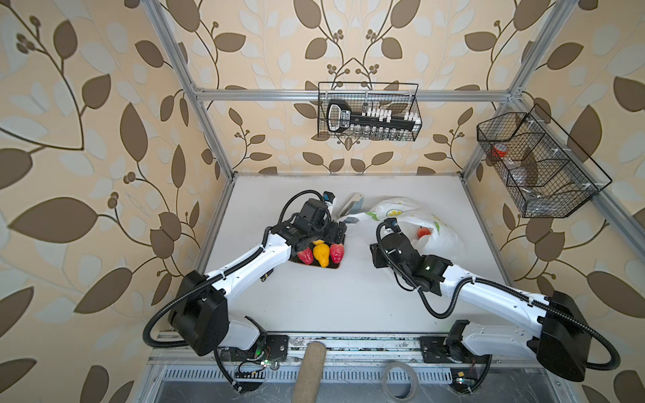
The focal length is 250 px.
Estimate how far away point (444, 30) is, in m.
0.784
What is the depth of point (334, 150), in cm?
115.3
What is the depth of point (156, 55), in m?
0.799
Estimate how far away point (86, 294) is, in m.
0.553
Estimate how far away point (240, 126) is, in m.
1.069
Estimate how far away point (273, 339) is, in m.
0.769
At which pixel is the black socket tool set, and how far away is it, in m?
(381, 123), 0.841 m
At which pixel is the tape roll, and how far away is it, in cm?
(414, 378), 71.8 cm
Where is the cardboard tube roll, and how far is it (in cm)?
(309, 376), 67.9 cm
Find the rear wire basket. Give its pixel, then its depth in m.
(341, 115), 0.850 m
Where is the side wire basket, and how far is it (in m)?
(547, 175), 0.741 m
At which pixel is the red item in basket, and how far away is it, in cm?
(500, 150), 89.4 cm
